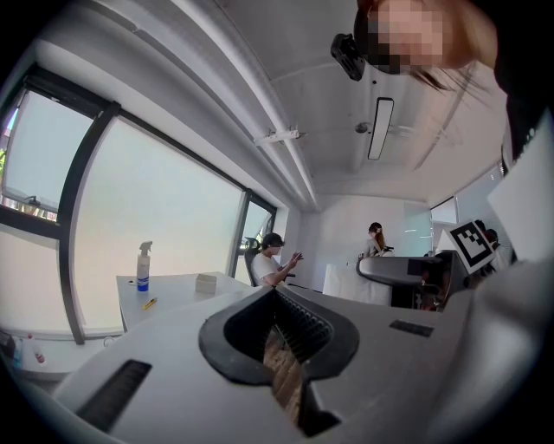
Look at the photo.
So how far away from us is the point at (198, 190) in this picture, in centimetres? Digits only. 120
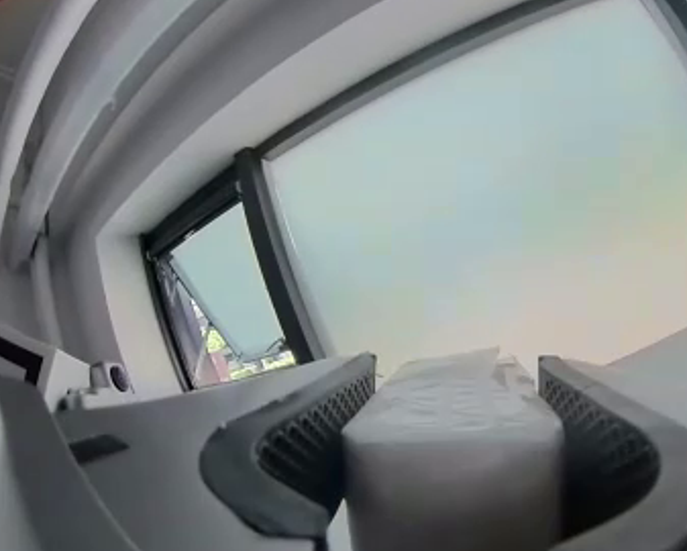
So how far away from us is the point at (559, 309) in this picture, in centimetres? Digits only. 80
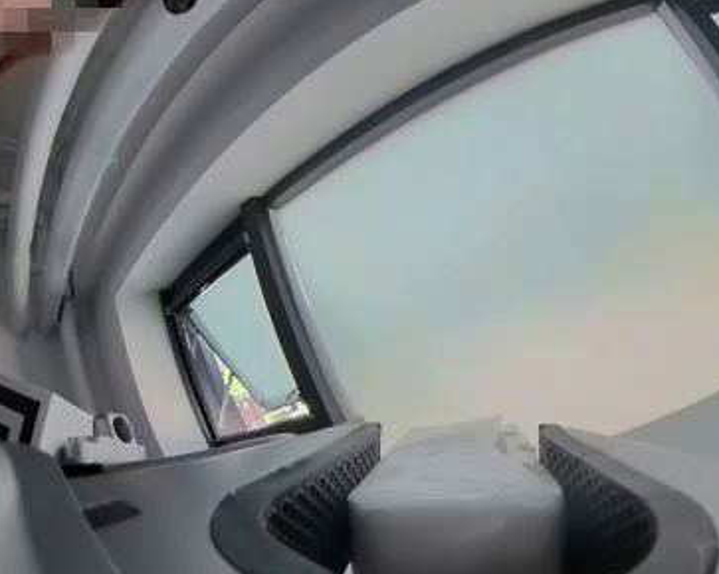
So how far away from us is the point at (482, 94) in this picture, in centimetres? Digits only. 80
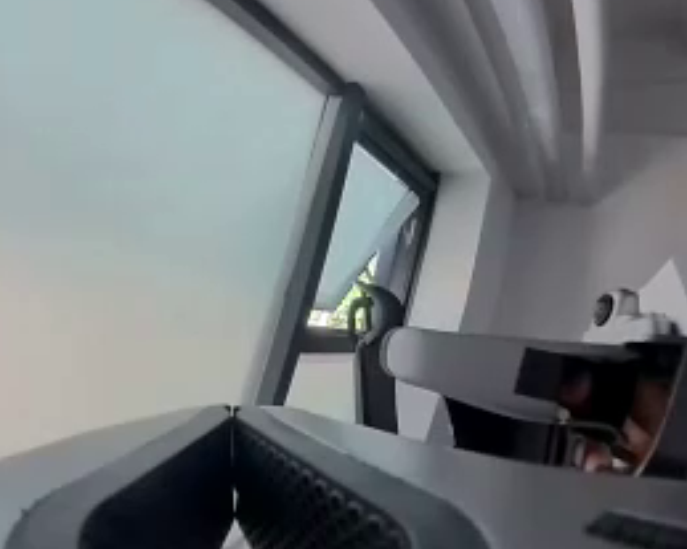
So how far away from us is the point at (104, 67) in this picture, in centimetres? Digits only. 67
